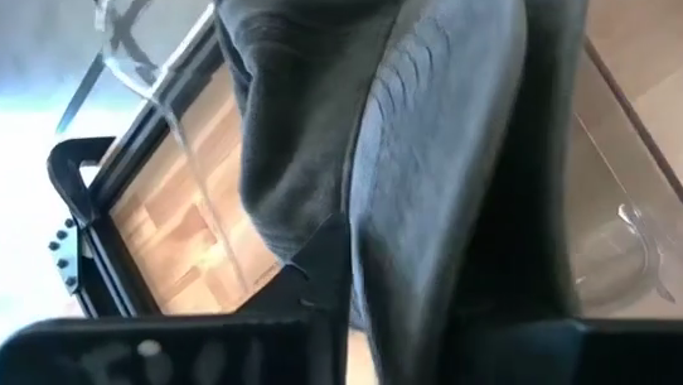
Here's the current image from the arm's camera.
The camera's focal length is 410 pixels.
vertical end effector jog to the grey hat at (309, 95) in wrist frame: 2 cm up.
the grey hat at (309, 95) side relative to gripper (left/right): Left.
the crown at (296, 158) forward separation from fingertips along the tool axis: 7 cm.
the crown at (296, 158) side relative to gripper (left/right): Left.
